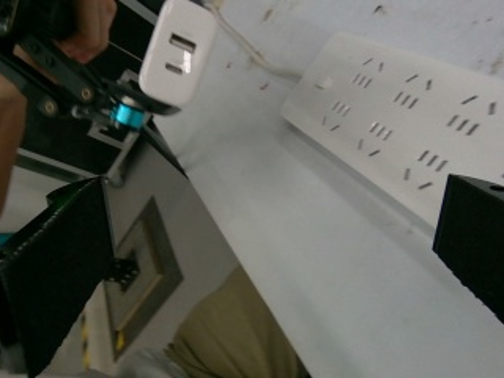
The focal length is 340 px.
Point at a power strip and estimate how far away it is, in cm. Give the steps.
Position in the image: (416, 120)
Endpoints: (413, 212), (457, 68)
Size in pixels = sqrt((457 - 413)**2 + (212 - 68)**2) = 151 px
Real size ~ 9.3 cm
Distance = focal length * real size / size in pixels = 340 * 9.3 / 151 = 20.9 cm
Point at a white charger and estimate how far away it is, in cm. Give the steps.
Position in the image: (185, 32)
Endpoints: (150, 42), (205, 61)
Size in pixels = sqrt((205 - 150)**2 + (61 - 42)**2) = 58 px
Real size ~ 3.0 cm
Distance = focal length * real size / size in pixels = 340 * 3.0 / 58 = 17.6 cm
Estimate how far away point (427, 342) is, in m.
0.20
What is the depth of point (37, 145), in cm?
210.0
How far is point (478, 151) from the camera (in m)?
0.18
